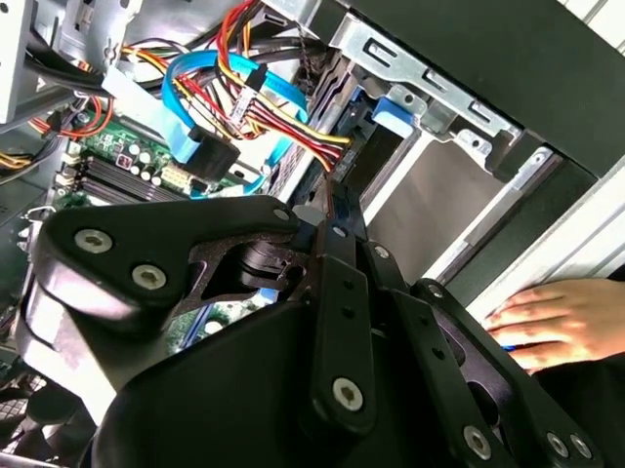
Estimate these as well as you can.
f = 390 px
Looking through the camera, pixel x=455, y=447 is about 6.4 cm away.
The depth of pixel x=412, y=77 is 14.3 cm.
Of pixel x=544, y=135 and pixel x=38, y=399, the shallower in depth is pixel x=544, y=135.
